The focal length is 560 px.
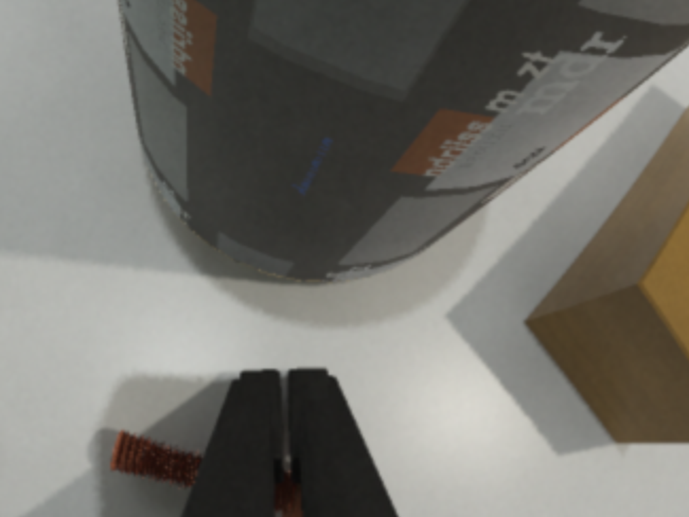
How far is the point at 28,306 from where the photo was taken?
0.095m

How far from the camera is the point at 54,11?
11.3 centimetres

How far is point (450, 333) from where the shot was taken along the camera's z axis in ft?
0.381

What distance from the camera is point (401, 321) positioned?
0.374 feet

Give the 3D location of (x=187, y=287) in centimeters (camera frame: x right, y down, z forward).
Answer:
(-3.0, 0.5, 10.5)

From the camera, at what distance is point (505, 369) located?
0.117 m

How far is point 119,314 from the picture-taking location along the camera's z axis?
0.100 meters

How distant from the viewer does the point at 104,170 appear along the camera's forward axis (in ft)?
0.349

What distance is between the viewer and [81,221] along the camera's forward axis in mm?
102

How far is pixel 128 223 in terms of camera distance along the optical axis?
0.344 ft
